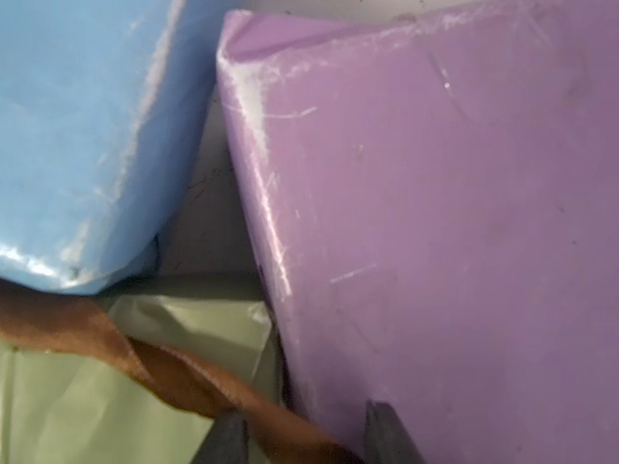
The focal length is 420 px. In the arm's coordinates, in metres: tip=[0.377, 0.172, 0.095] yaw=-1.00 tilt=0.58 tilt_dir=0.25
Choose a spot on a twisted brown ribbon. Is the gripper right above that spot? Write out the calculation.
Twisted brown ribbon: at (165, 369)
Where the gripper would land: (304, 429)
Error right in the image ≈ -0.032 m
Error up in the image ≈ 0.012 m
Image right, in the arm's axes = (cos(yaw), sin(yaw)) = (cos(-1.00), sin(-1.00)) = (0.540, -0.841)
Image up, in the arm's axes = (-sin(yaw), cos(yaw)) = (0.841, 0.540)
Move = error right · image right + error up · image up = -0.032 · (0.540, -0.841) + 0.012 · (0.841, 0.540) = (-0.007, 0.033) m
Goal = tip + move = (0.377, 0.172) + (-0.007, 0.033) = (0.370, 0.205) m
Length of the move = √((-0.007)² + 0.033²) = 0.034 m
Lined up (within 0.02 m)? 0.034 ≥ 0.02, so no
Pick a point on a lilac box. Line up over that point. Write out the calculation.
Lilac box: at (485, 215)
Where the gripper would land: (304, 429)
Error right in the image ≈ 0.045 m
Error up in the image ≈ 0.046 m
Image right, in the arm's axes = (cos(yaw), sin(yaw)) = (cos(-1.00), sin(-1.00)) = (0.540, -0.841)
Image up, in the arm's axes = (-sin(yaw), cos(yaw)) = (0.841, 0.540)
Move = error right · image right + error up · image up = 0.045 · (0.540, -0.841) + 0.046 · (0.841, 0.540) = (0.063, -0.013) m
Goal = tip + move = (0.377, 0.172) + (0.063, -0.013) = (0.440, 0.159) m
Length of the move = √(0.063² + (-0.013)²) = 0.064 m
Lined up before moving (within 0.02 m)? 0.064 ≥ 0.02, so no
